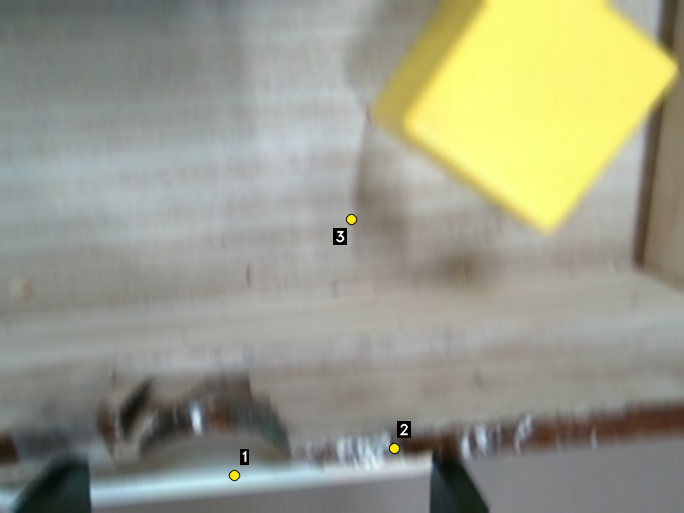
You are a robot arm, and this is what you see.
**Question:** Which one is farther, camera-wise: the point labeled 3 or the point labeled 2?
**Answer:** the point labeled 3

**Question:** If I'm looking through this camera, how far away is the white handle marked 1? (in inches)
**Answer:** 7.0 inches

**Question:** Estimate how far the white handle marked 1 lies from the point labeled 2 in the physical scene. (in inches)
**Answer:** 2.6 inches

